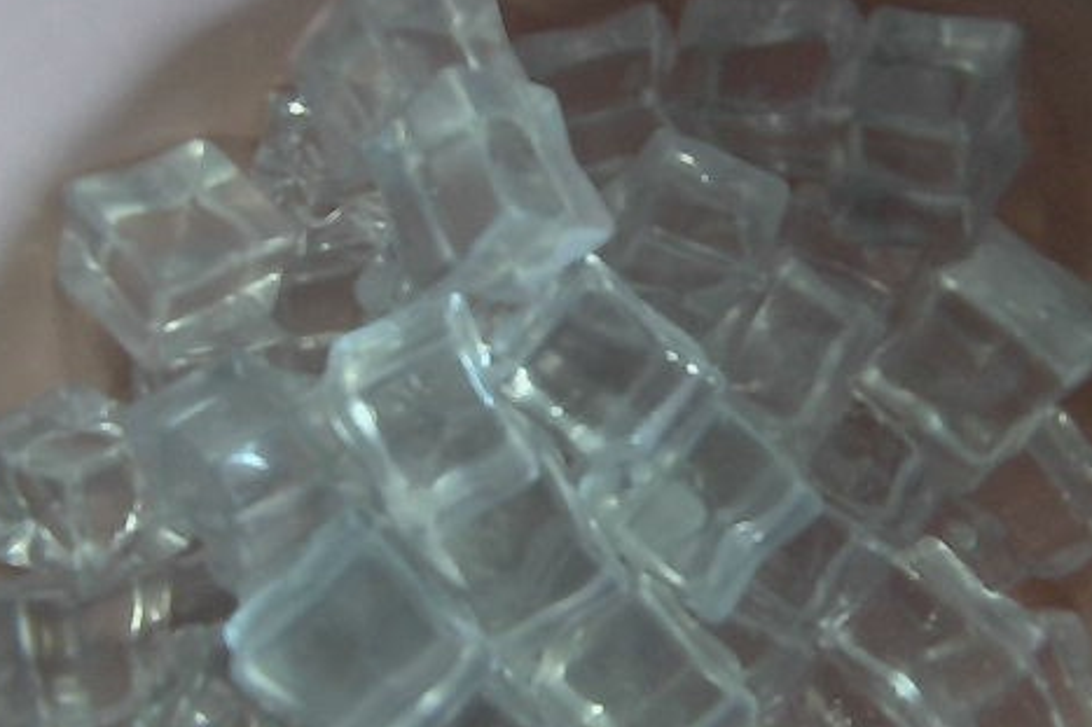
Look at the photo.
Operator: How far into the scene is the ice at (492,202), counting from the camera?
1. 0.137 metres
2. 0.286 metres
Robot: 1
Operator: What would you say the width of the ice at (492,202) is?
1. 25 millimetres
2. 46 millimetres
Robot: 1
